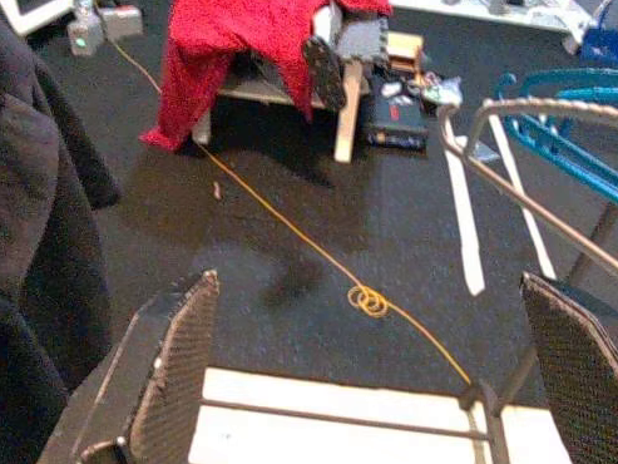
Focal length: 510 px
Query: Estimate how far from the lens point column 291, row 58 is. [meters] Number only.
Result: 1.177
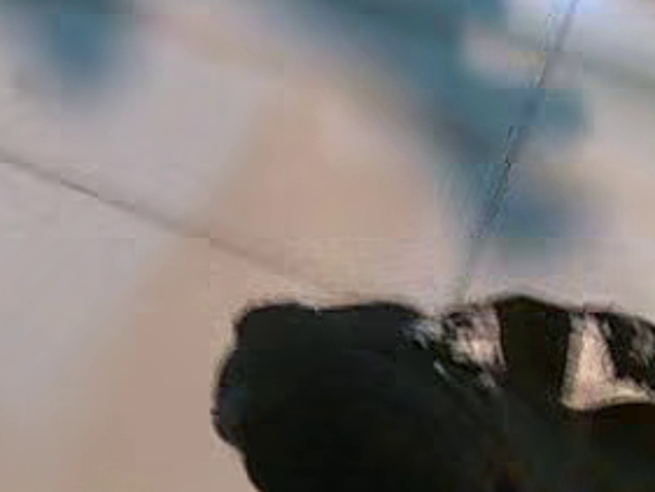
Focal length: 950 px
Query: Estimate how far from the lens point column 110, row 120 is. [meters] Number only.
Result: 0.834
